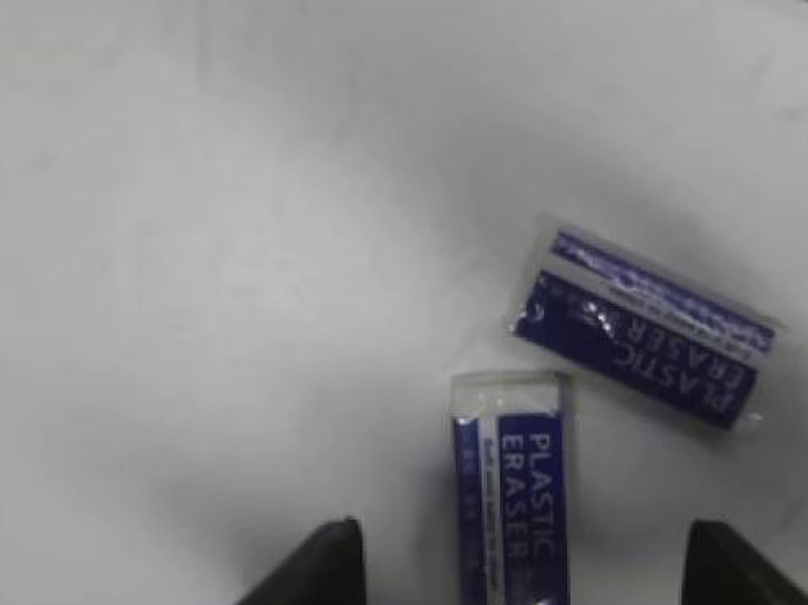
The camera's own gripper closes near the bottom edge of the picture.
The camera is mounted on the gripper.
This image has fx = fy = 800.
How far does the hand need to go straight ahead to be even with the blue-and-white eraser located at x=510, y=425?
approximately 32 millimetres
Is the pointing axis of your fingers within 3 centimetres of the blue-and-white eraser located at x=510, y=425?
yes
